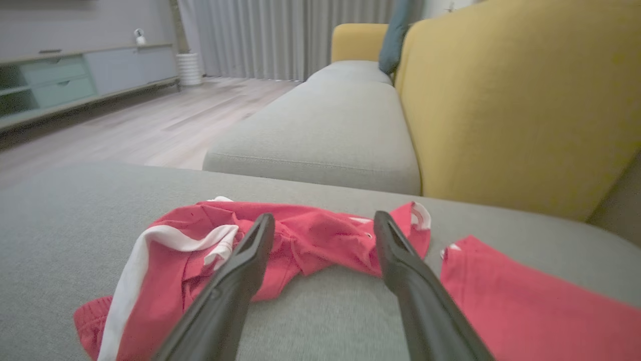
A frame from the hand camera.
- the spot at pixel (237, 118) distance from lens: 198.7 cm
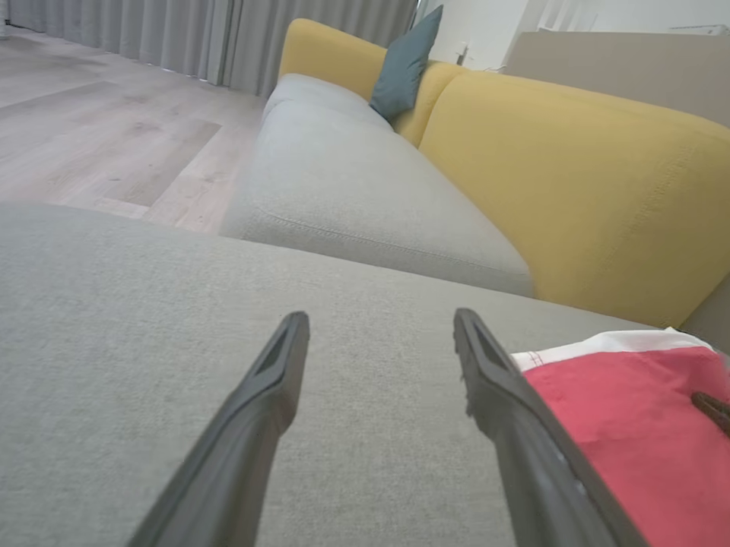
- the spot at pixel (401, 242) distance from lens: 60.5 cm
